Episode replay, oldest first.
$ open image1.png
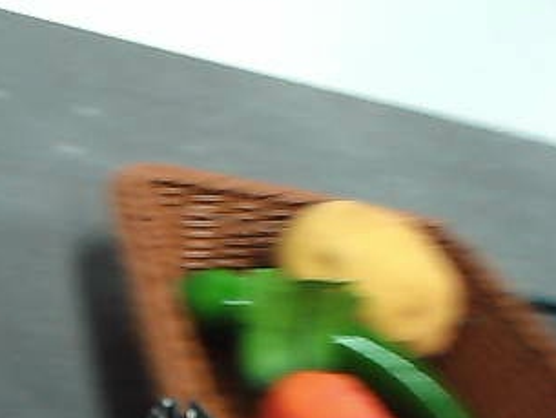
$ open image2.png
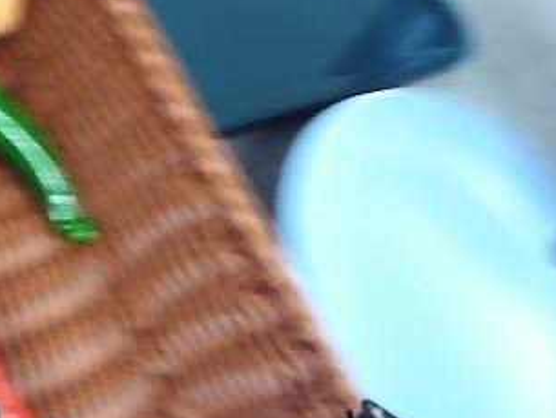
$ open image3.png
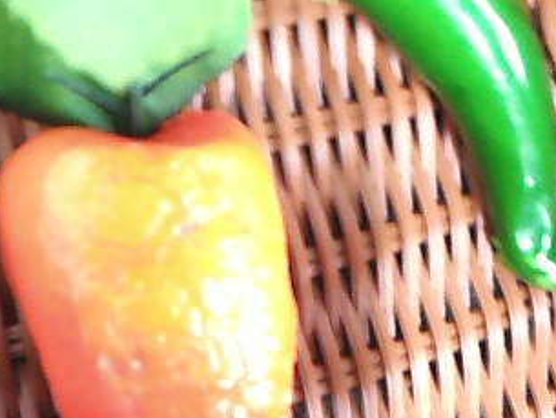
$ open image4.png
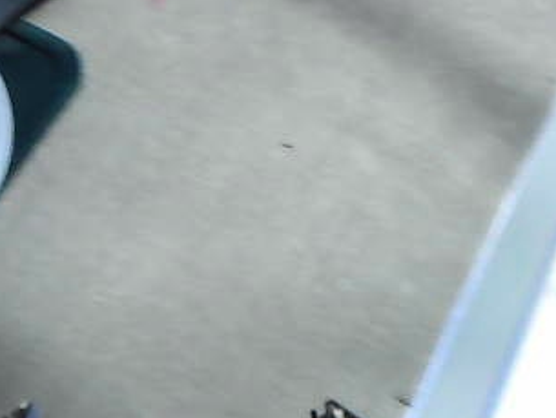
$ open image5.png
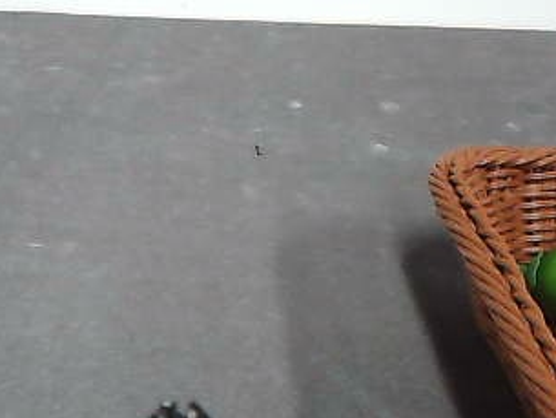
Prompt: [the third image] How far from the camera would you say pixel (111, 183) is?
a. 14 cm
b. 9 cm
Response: b.

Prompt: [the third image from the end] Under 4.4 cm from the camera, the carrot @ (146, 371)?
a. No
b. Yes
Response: a.

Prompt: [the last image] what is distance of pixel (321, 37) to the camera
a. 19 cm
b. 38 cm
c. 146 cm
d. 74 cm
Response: d.

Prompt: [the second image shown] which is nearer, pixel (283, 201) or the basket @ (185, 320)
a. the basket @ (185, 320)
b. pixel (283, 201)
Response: a.

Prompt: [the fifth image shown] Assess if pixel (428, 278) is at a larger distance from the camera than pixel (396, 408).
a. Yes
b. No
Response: a.

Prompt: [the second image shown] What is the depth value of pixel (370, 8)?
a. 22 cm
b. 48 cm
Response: b.

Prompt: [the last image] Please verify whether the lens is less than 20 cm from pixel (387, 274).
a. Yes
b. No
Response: b.

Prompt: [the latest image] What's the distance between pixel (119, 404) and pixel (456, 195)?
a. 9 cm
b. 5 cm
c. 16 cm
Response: c.

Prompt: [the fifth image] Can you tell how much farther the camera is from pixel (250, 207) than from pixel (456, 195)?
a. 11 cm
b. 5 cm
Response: a.

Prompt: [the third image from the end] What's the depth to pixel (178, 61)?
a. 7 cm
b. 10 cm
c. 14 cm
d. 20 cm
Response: b.

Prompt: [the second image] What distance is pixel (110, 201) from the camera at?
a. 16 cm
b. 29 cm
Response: b.

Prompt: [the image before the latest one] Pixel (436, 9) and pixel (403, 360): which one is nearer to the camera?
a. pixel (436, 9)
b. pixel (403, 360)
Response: b.

